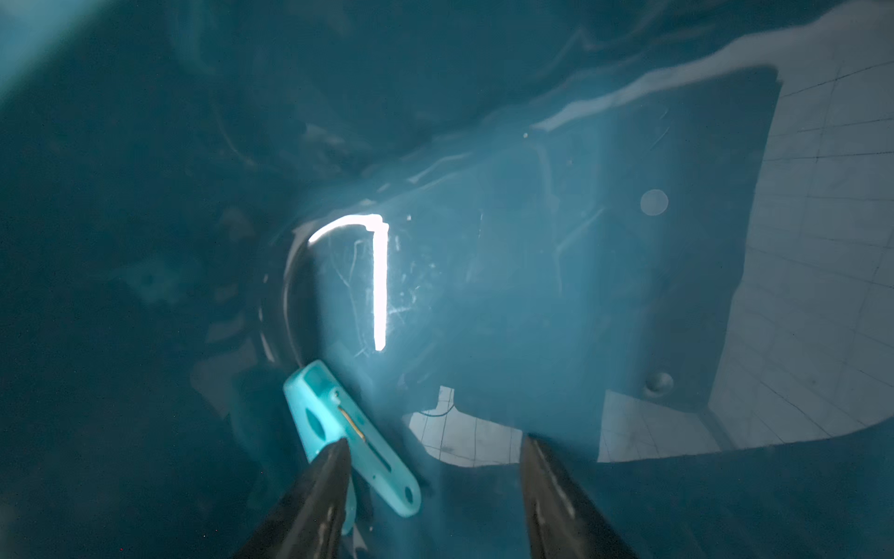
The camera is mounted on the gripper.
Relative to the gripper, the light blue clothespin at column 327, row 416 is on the left.
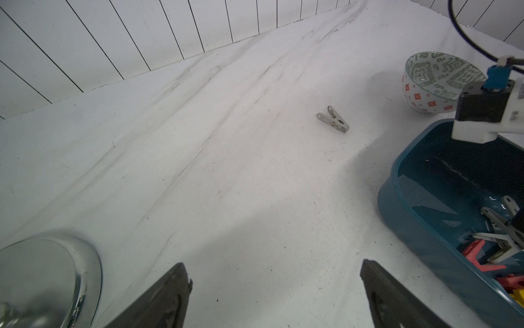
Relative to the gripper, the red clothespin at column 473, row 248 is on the right.
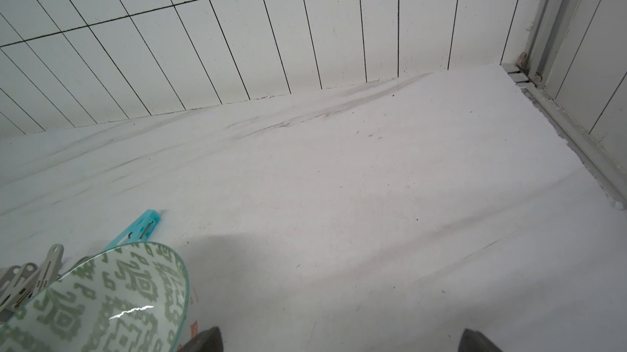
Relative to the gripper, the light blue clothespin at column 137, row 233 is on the left.
